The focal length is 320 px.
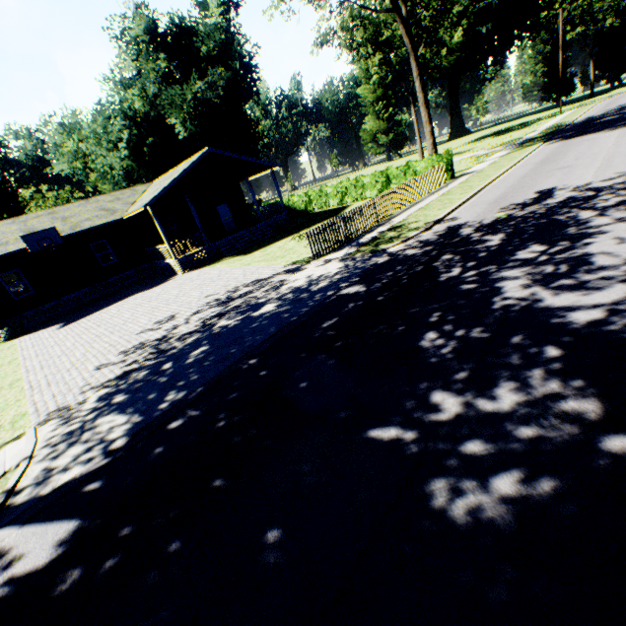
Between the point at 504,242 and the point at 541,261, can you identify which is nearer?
the point at 541,261

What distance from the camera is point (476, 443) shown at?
12.1ft

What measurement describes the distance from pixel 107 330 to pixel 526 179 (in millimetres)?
20291

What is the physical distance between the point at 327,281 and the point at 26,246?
61.1 ft

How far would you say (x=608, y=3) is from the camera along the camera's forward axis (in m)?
46.8

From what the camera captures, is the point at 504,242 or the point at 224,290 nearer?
the point at 504,242

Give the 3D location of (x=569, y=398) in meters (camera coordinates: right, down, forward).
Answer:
(3.12, 1.04, 3.84)

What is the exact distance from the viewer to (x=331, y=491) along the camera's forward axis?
3.69 m

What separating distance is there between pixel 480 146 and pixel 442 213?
107 ft

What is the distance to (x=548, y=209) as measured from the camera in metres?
10.2

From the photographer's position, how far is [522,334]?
515 centimetres

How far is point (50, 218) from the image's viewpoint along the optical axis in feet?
71.1

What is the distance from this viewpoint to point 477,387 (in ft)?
14.6

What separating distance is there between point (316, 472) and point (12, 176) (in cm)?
10393

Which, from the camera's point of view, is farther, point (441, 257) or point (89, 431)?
point (441, 257)

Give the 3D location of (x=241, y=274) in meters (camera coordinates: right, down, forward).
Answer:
(-3.54, -1.88, 15.47)

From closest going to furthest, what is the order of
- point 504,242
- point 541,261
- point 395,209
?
1. point 541,261
2. point 504,242
3. point 395,209

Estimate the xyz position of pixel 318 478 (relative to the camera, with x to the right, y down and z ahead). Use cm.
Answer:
(7, 204, 389)

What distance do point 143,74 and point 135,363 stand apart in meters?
37.9

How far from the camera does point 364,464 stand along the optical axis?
3877 mm

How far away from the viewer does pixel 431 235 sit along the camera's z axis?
38.1ft

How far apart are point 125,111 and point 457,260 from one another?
126ft

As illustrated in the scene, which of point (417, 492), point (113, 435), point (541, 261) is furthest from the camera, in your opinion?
point (541, 261)
